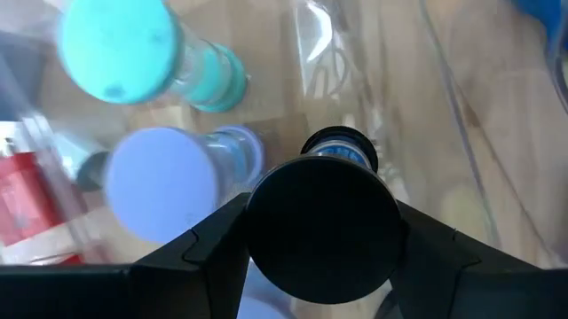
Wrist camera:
What is the depth value of the round black-capped cylinder seen at (321, 225)? Approximately 82 millimeters
Depth estimate for point (246, 15), please. Approximately 193 millimeters
Distance of the round black-capped cylinder seen at (321, 225) relative to point (335, 70)? Approximately 137 millimeters
